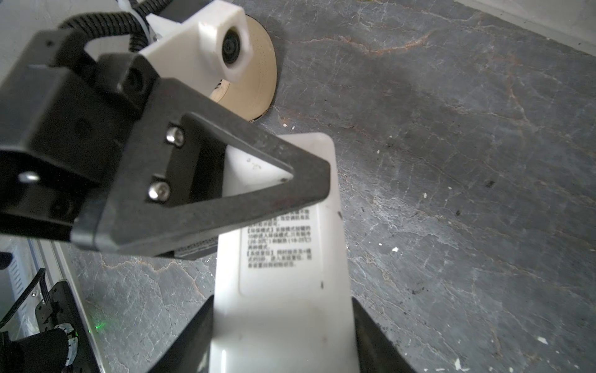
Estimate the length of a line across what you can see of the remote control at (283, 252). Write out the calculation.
Actual size ≈ 5.1 cm
Edges: (217, 252), (345, 252)
Apparent size = 345 - 217 = 128 px
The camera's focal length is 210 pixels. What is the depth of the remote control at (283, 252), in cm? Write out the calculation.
Distance = focal length × actual size / apparent size = 210 × 5.1 / 128 = 8.4 cm
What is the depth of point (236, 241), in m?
0.084
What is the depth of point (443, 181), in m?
0.244
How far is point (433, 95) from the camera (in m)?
0.268
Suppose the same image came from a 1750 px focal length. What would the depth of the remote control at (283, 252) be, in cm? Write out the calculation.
Distance = focal length × actual size / apparent size = 1750 × 5.1 / 128 = 69.7 cm
